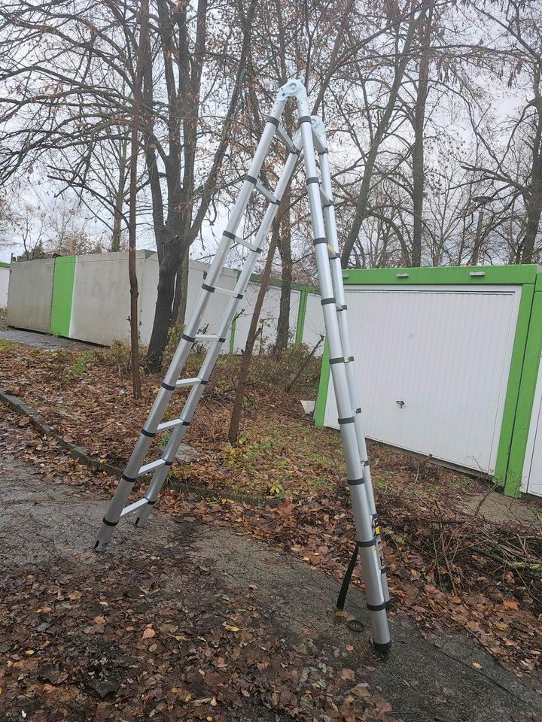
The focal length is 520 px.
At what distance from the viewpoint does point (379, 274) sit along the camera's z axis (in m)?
8.39

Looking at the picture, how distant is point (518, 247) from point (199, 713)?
44.2 ft

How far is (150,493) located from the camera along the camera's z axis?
13.6 ft

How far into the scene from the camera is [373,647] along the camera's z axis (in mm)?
3006

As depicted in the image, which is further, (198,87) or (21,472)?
(198,87)

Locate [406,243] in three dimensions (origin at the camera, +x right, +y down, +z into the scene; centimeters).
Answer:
(420, -366, 1600)

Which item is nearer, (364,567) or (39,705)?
(39,705)

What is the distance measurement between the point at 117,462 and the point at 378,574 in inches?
142

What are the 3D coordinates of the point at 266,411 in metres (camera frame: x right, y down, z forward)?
(-0.10, 0.99, 10.02)

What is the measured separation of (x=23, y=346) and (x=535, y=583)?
506 inches

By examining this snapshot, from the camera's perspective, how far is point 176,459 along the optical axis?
586cm

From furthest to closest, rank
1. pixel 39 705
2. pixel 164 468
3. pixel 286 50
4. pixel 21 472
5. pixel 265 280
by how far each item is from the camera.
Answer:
pixel 286 50 > pixel 265 280 > pixel 21 472 > pixel 164 468 > pixel 39 705

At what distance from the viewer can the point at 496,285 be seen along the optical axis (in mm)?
7016

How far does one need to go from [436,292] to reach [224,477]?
4308mm

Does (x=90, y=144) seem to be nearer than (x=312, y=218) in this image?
No

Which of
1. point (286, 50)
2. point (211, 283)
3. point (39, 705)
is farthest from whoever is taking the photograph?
point (286, 50)

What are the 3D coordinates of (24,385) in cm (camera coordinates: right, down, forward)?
(-418, 41, 873)

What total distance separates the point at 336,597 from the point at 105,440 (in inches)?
145

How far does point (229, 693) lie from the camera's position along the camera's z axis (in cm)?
246

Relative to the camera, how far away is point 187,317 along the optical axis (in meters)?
15.8

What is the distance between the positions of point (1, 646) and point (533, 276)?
6734 mm

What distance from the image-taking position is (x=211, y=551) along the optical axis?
4.01 meters

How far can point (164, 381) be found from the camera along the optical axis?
3469 mm
